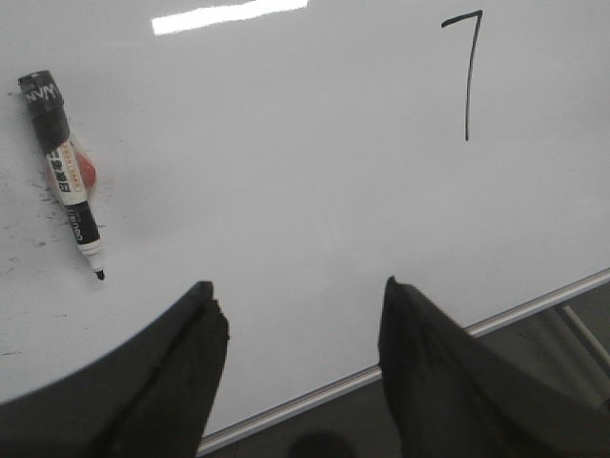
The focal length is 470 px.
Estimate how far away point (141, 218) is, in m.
0.345
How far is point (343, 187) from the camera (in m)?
0.392
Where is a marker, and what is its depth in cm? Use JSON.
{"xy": [39, 88], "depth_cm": 27.5}
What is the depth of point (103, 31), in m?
0.300
